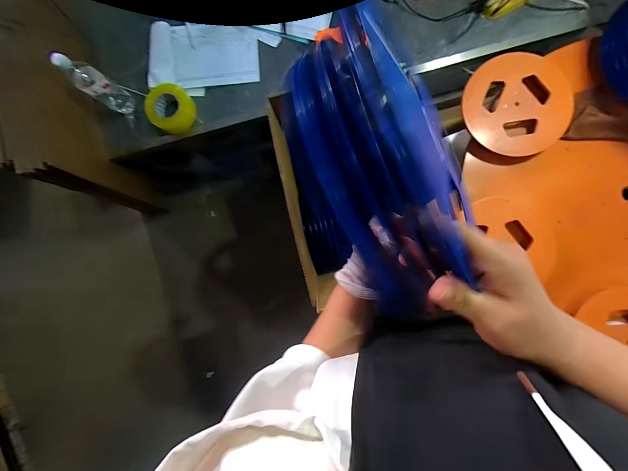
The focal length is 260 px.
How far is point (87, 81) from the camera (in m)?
0.730
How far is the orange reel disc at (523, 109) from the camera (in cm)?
70.7
